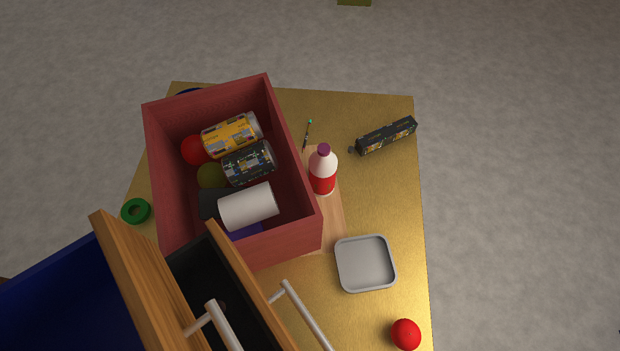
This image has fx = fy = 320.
Camera distance of the box seen at (385,135)? Answer in a sentence.
Measured from the camera, the box seen at (385,135) is 35.3 in away.

Next, the distance between the mug seen at (248,206) and the spot at pixel (431,294). Answer in a sentence.
The actual distance between the mug seen at (248,206) and the spot at pixel (431,294) is close to 52.3 in.

How far away from the viewer does the jar seen at (231,134) sit? Answer in a sentence.
The camera sees the jar seen at (231,134) at a depth of 27.6 in.

How far into the scene is the mug seen at (248,206), counting from the camera? Answer in a sentence.
The estimated depth of the mug seen at (248,206) from the camera is 25.4 in.

Estimate how far from the lens the spot at pixel (140,134) is. Answer in a sentence.
In camera coordinates, the spot at pixel (140,134) has a depth of 82.2 in.

